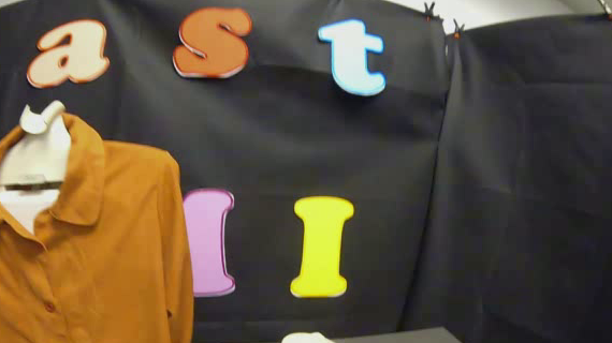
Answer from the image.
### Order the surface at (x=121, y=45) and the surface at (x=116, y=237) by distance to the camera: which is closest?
The surface at (x=116, y=237)

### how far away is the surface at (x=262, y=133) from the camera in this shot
90.9cm

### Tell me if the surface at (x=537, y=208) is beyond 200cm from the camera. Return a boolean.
False

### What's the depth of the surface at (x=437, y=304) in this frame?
100.6cm

